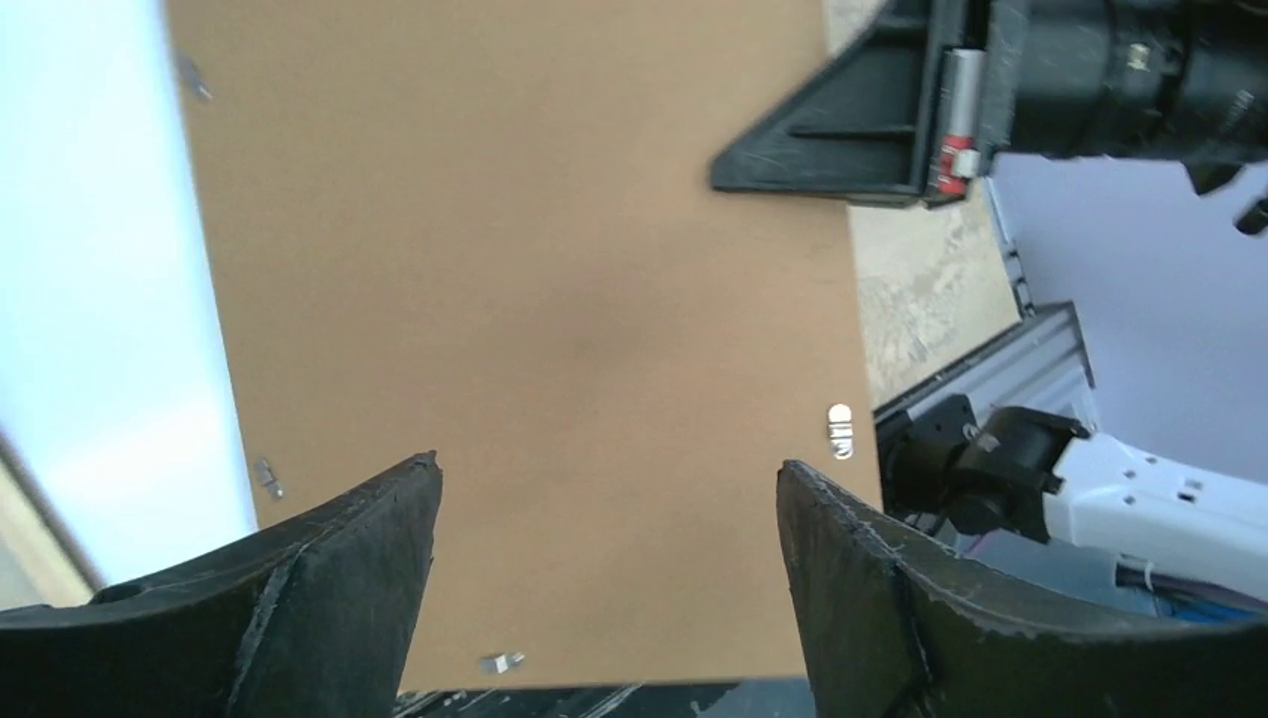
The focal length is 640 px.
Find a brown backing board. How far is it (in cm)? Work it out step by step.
Location: (504, 298)
Opposite edges: (231, 365), (854, 295)
Size in the image = √((854 - 231)² + (365 - 295)²) = 627 px
True size ≈ 29.3 cm
Depth = focal length · true size / size in the image = 640 · 29.3 / 627 = 29.9 cm
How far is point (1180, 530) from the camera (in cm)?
36.1
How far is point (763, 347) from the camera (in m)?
0.267
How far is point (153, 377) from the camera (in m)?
0.329
